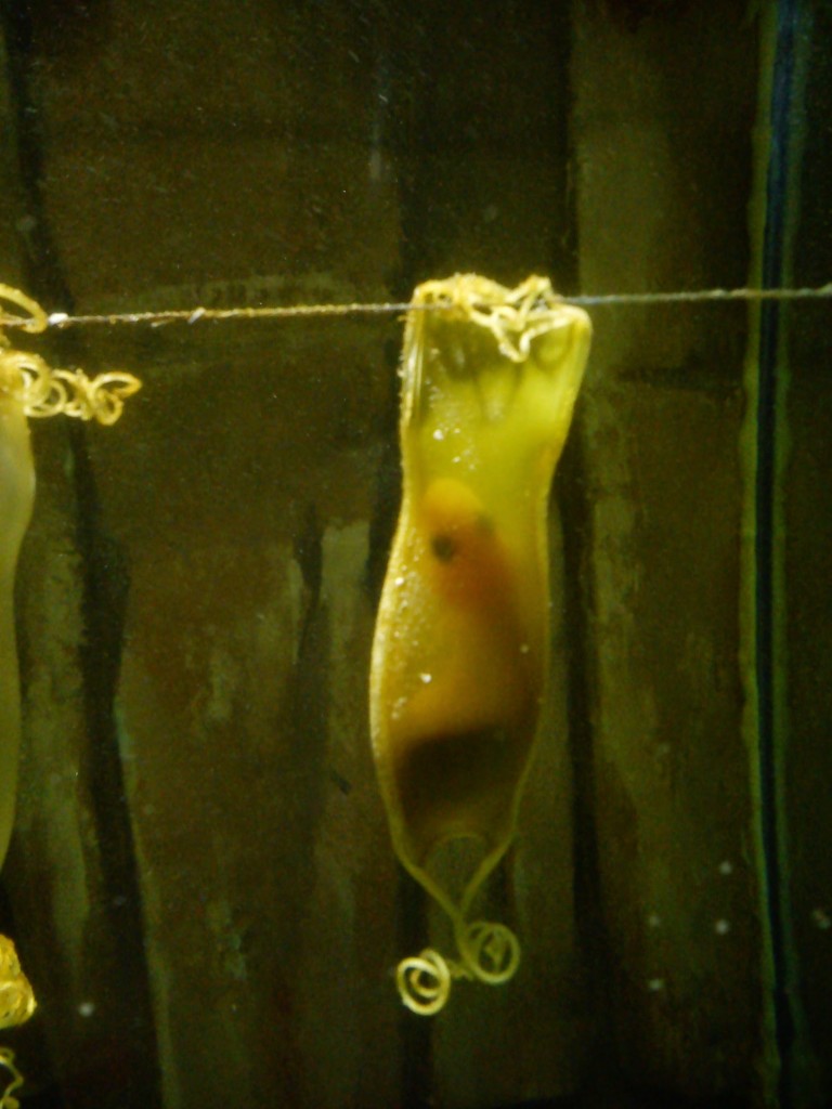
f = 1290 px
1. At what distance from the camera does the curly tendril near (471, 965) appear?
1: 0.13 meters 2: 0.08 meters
1: 0.13 meters
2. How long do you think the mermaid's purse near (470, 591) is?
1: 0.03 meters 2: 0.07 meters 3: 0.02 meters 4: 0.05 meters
2: 0.07 meters
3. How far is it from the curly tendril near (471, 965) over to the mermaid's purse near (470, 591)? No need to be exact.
0.04 meters.
